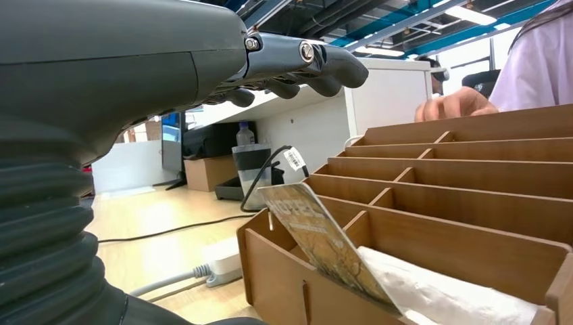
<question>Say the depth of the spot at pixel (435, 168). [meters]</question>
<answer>0.197 meters.</answer>
